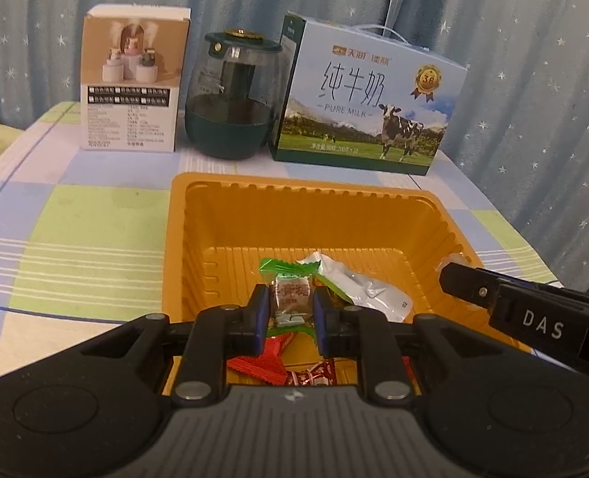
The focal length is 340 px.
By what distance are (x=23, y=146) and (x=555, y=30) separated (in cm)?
105.2

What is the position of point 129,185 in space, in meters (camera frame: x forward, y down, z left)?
(0.356, -0.059, 0.191)

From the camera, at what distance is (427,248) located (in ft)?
1.12

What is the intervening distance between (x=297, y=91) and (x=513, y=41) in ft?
1.79

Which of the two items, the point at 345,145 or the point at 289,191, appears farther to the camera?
the point at 345,145

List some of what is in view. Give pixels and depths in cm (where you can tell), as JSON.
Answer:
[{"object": "dark green glass jar", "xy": [233, 99]}, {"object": "white carton", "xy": [133, 81], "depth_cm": 35.0}, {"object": "checked tablecloth", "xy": [74, 232], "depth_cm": 28.3}, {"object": "starred blue curtain", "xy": [529, 58], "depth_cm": 55.3}, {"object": "orange plastic tray", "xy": [220, 232], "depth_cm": 30.8}, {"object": "white pouch", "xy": [368, 291], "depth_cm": 27.5}]

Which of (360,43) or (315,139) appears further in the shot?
(315,139)

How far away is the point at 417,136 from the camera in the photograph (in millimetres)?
499

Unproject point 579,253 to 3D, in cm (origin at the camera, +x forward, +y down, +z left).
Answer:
(84.1, 7.5, -95.1)

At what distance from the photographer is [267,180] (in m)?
0.30

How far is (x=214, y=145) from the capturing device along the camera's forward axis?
0.42 m

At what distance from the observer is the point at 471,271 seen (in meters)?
0.16

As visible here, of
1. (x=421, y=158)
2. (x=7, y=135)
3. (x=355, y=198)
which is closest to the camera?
(x=355, y=198)

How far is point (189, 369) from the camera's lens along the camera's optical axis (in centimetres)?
6.9

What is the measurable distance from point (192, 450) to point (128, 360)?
0.03 meters

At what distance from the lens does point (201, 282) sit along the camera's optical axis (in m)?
0.27

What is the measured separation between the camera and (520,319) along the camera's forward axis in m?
0.11

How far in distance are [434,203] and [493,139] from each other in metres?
0.52
